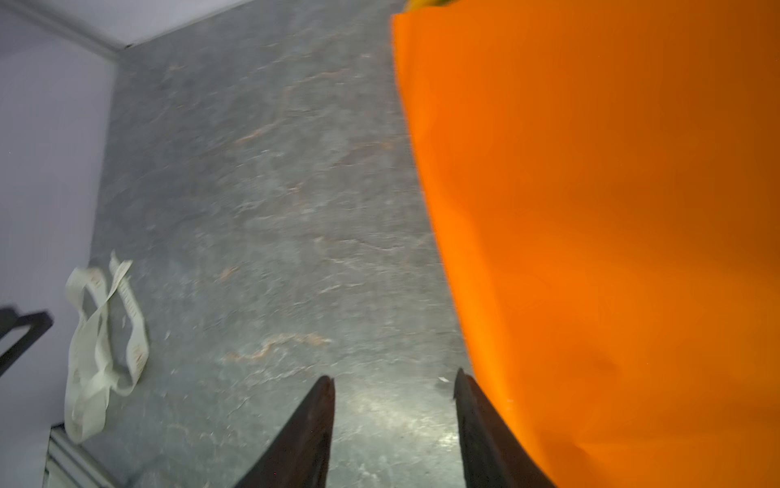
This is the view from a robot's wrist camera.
How far away is the orange wrapping paper at (597, 253) from the hand's fingertips? Give it in m.
Answer:
About 0.139 m straight-line.
